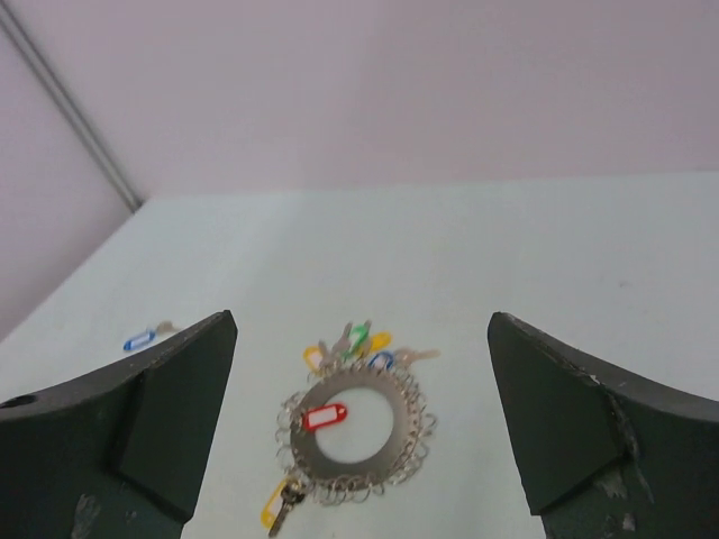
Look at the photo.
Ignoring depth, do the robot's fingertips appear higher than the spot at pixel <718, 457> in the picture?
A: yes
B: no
A: yes

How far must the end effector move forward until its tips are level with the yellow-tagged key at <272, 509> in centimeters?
0.6 cm

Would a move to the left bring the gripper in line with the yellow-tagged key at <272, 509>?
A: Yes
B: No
A: Yes

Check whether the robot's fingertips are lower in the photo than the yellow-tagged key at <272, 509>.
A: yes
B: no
B: no

